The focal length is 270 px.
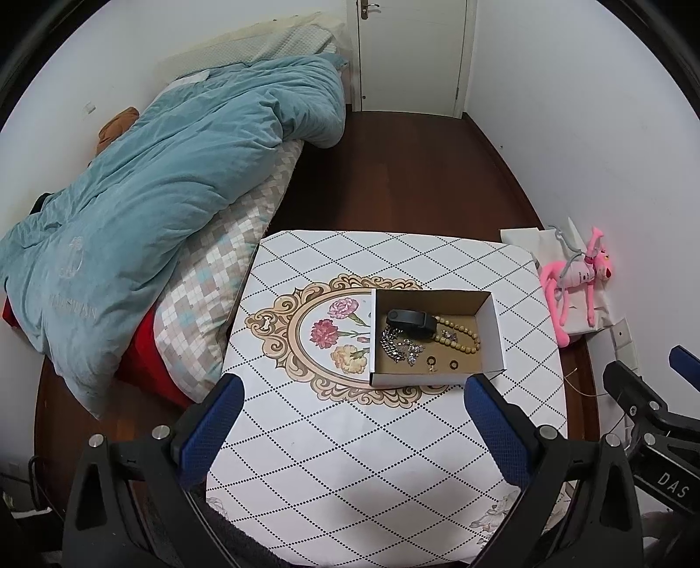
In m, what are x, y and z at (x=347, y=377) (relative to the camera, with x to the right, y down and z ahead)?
(-0.007, 0.116, 0.376)

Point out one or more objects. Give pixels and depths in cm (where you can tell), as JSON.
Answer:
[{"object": "teal duvet", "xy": [175, 175], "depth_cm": 37.7}, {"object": "white door", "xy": [411, 53]}, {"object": "open white cardboard box", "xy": [492, 323], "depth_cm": 34.5}, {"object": "black wristband", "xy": [411, 324], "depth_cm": 36.3}, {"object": "flower medallion", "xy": [302, 332], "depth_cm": 41.4}, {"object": "sparkly brooch", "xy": [414, 352], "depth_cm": 38.7}]

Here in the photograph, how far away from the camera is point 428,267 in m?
0.468

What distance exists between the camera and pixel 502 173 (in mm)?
1343

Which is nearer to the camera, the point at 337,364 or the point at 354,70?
the point at 337,364

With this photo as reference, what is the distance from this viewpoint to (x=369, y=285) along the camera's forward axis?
45.3cm

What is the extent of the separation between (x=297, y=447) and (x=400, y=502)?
16.2 centimetres

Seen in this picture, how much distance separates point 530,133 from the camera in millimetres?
955

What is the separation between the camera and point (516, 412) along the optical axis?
7.6 cm

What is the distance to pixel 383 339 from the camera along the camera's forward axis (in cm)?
39.8

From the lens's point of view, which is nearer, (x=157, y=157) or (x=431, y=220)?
(x=157, y=157)

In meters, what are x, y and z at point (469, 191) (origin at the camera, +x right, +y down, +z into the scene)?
(0.628, -0.568, 1.264)

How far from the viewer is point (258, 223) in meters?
0.551

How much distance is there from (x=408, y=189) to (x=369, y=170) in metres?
0.260

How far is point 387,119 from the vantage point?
1.753 m

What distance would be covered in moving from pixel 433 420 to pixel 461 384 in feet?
0.222

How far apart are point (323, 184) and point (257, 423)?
1.237m

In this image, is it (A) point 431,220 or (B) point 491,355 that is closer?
(B) point 491,355
